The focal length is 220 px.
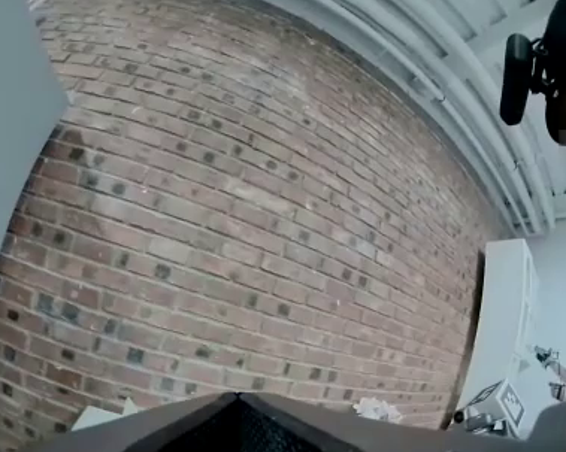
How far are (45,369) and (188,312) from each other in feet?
1.44

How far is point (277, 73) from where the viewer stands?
0.85 meters

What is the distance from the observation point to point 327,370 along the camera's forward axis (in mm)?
660

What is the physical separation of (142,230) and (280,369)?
56.7 centimetres

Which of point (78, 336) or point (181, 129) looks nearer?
point (78, 336)

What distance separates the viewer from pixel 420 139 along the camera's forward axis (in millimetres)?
1223

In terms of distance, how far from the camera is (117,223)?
491 mm

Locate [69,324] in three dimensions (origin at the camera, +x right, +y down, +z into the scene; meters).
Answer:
(-0.531, 0.221, 0.369)

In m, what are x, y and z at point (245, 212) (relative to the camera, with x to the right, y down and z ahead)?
(-0.107, -0.041, 0.654)

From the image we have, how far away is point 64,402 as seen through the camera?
0.29 m

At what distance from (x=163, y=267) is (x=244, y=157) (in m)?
0.41

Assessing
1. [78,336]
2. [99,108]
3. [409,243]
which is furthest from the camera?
[409,243]

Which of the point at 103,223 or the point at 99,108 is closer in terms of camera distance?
the point at 103,223

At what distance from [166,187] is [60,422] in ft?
2.44

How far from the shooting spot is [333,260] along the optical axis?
756mm

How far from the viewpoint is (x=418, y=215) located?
1.04 metres

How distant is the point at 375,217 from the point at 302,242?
362 millimetres

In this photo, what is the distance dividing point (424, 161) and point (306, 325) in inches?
43.24

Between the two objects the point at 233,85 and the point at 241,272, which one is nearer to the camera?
the point at 241,272

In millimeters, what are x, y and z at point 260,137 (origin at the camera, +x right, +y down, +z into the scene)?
(-67, -289, 738)

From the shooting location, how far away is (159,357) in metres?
0.45

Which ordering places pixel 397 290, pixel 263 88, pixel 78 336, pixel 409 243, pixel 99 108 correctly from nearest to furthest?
1. pixel 78 336
2. pixel 99 108
3. pixel 263 88
4. pixel 397 290
5. pixel 409 243

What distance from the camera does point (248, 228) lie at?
2.122ft
